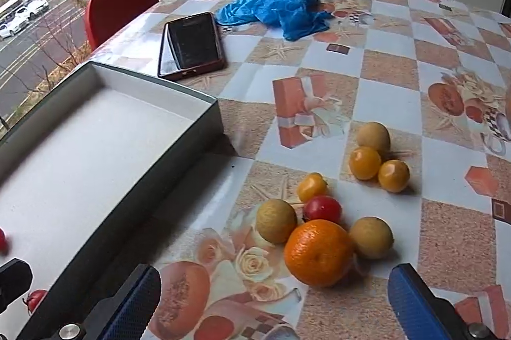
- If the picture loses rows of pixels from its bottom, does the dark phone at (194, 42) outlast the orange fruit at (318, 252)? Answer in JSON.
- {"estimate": "yes"}
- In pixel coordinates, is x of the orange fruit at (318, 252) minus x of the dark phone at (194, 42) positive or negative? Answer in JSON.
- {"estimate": "positive"}
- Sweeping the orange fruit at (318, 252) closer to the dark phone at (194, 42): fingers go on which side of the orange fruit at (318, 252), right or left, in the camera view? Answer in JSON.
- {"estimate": "right"}
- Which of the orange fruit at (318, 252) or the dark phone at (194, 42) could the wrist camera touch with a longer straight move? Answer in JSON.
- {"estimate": "the dark phone"}
